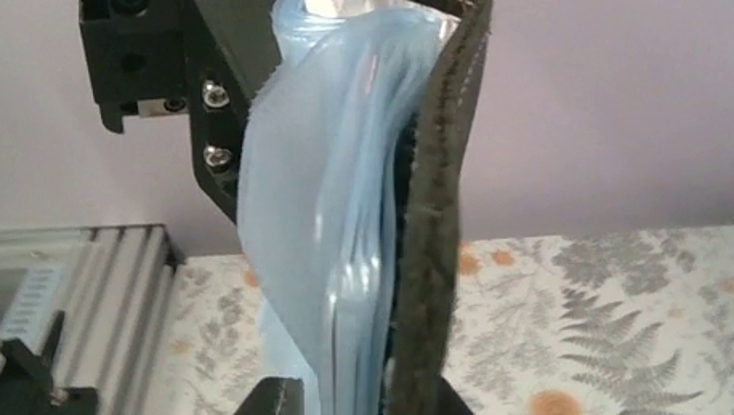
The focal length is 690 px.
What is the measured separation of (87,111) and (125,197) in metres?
0.110

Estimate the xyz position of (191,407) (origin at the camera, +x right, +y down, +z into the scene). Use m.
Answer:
(-0.147, 0.166, 0.577)

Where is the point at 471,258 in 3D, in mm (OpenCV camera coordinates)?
(104, 50, 694)

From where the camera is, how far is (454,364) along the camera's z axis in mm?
599

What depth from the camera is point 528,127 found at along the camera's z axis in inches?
26.60

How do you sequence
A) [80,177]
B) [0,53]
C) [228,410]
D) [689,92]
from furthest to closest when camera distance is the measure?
[80,177] > [689,92] > [0,53] > [228,410]

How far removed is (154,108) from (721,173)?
0.690 meters

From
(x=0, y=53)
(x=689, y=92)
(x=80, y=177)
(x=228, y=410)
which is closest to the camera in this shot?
(x=228, y=410)

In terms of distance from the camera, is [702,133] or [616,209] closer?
[702,133]

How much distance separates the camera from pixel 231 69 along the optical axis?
5.08 inches

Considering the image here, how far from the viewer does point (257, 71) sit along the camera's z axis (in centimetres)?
12.9

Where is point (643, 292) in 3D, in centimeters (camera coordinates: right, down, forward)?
(25.6, 7.8, 65.0)

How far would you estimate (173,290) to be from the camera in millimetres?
681

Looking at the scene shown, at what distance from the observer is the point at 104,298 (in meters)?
0.669

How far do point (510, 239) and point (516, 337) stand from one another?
0.124 m

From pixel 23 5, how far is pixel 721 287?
681mm

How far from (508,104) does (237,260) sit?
31.2 centimetres

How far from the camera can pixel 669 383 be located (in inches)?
22.59

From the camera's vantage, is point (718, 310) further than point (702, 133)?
No

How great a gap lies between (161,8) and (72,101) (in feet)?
1.811

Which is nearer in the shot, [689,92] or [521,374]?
[521,374]

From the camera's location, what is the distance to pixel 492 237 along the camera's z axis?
2.513 feet

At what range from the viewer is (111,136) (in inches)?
26.54
